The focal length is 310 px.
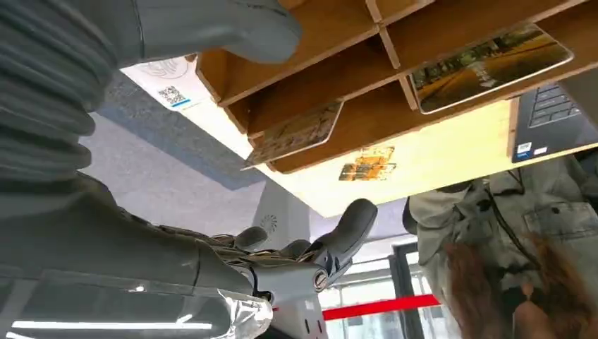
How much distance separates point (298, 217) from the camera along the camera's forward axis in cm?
146.5

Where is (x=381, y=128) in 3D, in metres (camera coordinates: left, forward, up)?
(-0.049, 0.183, 0.026)

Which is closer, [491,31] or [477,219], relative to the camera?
[491,31]

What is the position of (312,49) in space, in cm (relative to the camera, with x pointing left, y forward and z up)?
(-0.7, 16.5, 6.7)

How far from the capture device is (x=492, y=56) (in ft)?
0.453

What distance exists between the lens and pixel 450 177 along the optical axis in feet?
1.796

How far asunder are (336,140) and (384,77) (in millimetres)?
50

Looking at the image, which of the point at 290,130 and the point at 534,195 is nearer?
the point at 290,130

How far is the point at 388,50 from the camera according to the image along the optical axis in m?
0.155

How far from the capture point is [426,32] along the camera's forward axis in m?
0.162

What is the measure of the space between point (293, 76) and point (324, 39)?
4.3 cm

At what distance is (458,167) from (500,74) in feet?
1.422

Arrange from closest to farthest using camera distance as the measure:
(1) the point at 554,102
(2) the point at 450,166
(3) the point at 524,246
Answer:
(1) the point at 554,102, (2) the point at 450,166, (3) the point at 524,246

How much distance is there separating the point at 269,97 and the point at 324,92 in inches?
1.66

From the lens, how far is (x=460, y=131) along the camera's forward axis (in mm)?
426

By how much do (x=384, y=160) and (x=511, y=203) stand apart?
512 millimetres

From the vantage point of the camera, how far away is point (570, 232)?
700 mm

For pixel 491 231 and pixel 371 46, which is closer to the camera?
pixel 371 46

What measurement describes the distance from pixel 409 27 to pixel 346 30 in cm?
3.9

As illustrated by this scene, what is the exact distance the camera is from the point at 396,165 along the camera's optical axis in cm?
50.1

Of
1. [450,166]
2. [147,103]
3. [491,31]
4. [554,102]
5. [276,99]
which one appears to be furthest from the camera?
[147,103]

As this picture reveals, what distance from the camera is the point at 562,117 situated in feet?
1.269

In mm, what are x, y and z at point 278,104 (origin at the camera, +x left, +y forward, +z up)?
(13, 197, 43)
